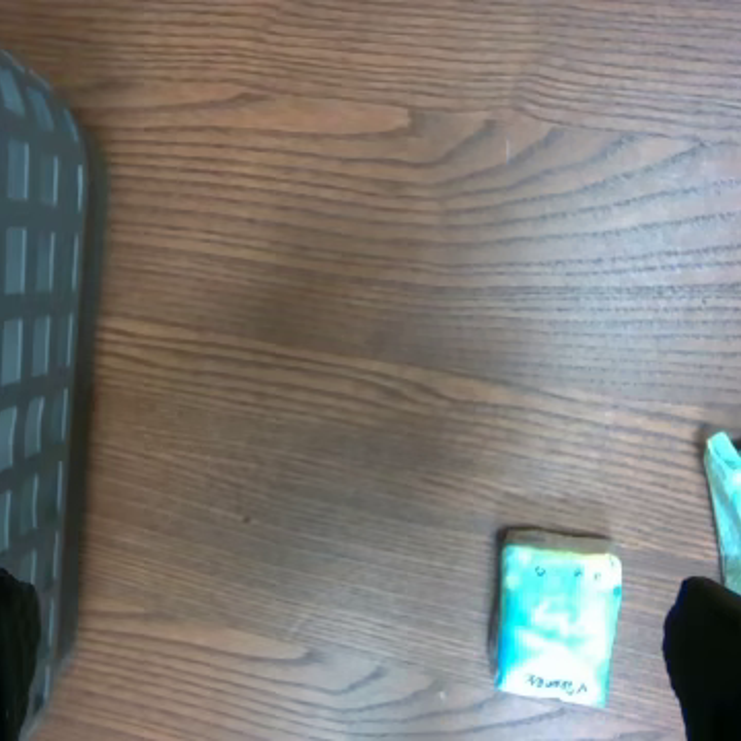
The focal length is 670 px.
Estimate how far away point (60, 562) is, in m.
0.339
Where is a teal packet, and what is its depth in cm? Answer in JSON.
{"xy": [558, 608], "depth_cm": 30.6}
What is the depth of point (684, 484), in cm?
31.6
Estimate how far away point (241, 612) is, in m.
0.366
